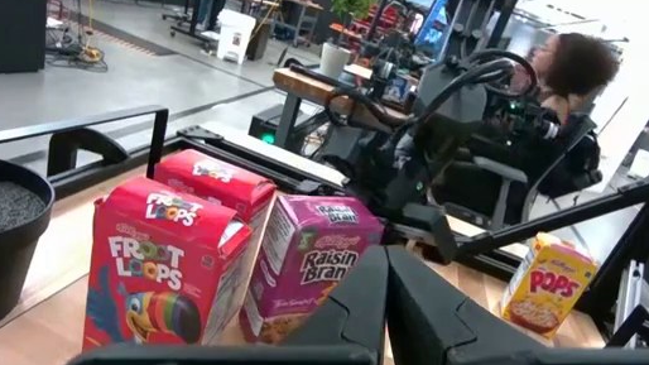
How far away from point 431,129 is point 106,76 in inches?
147.11

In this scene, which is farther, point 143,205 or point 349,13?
point 349,13

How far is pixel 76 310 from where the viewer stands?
304mm

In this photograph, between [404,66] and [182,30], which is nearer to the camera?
[404,66]

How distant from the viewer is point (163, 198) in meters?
0.228

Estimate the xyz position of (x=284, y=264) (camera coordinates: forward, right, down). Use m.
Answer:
(0.280, -0.027, 0.056)

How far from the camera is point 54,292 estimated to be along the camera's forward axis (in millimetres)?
314

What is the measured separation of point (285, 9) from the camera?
15.386 feet

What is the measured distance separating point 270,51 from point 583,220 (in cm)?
487.6

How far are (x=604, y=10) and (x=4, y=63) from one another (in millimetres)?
4944

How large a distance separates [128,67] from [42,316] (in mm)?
4010

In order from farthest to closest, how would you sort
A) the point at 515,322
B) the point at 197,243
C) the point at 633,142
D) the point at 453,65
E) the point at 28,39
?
the point at 633,142, the point at 28,39, the point at 515,322, the point at 453,65, the point at 197,243

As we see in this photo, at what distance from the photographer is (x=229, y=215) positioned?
233 mm

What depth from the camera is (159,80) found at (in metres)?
3.786

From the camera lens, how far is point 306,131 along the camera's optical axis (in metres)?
1.922

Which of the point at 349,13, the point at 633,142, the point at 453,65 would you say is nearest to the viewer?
the point at 453,65

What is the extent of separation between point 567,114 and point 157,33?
4.806 m

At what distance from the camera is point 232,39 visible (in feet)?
15.645

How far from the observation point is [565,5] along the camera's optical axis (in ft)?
12.590

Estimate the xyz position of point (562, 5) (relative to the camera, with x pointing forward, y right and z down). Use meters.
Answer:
(3.840, 2.309, -1.717)

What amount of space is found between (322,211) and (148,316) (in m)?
0.127

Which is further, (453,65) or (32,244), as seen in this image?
(453,65)

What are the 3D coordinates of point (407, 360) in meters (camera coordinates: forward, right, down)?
(0.078, 0.016, 0.035)
